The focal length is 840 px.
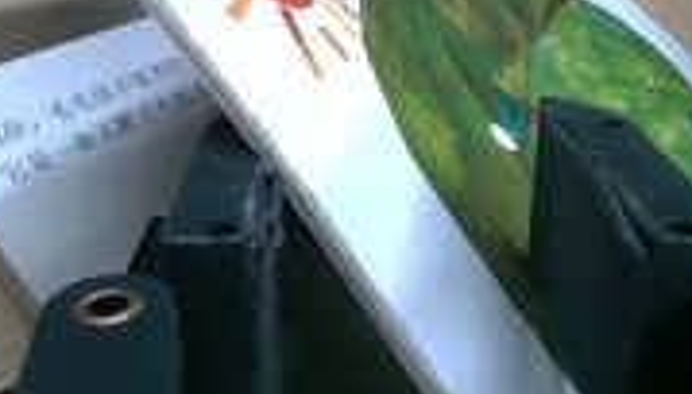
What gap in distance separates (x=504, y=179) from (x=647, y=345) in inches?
1.72

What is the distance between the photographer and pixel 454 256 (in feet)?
0.306

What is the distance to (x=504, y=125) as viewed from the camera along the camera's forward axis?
0.129m

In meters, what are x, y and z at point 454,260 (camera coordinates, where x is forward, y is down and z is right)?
(0.093, 0.007, 0.012)

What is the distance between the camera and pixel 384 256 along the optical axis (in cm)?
8.5

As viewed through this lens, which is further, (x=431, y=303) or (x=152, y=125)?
(x=152, y=125)

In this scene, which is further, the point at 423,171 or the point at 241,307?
the point at 423,171

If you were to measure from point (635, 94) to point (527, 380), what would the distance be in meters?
0.108

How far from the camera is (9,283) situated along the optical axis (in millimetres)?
127

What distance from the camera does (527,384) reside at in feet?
0.294

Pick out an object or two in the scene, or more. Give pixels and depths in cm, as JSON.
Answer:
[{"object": "top cover", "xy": [419, 25], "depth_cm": 13.3}]

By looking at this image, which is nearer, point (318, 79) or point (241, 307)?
point (241, 307)

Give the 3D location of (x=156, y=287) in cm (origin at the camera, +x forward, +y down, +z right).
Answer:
(7.0, 0.7, -1.6)

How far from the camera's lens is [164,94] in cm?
15.7

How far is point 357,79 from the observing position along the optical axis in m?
0.101

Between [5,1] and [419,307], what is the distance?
0.114 m

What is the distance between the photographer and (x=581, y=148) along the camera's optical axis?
8.8 cm

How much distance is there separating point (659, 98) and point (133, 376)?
0.504 feet
